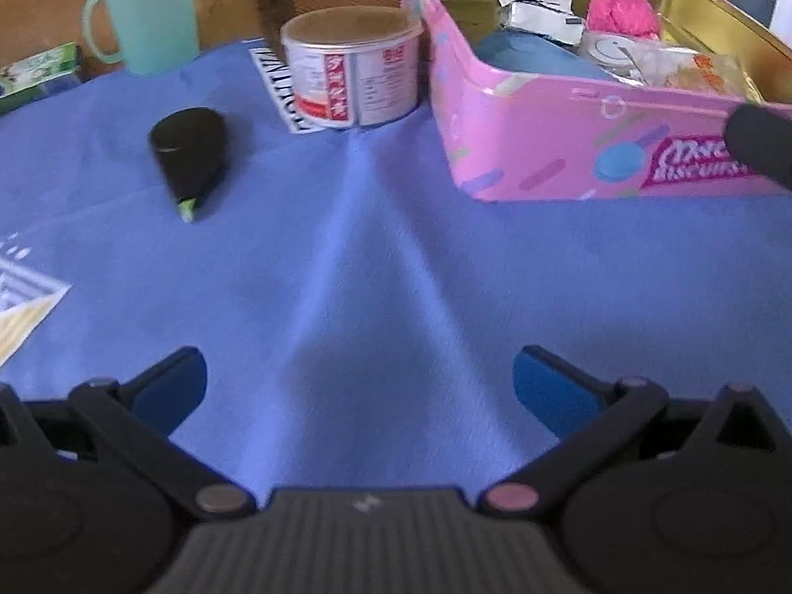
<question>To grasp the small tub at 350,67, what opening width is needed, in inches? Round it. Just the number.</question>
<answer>3</answer>
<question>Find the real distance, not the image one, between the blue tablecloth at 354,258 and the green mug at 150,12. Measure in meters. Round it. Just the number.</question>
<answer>0.30</answer>
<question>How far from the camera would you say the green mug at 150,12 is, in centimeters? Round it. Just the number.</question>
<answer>35</answer>
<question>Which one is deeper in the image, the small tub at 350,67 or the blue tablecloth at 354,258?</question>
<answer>small tub</answer>
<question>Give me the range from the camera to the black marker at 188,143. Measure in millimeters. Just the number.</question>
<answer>260</answer>
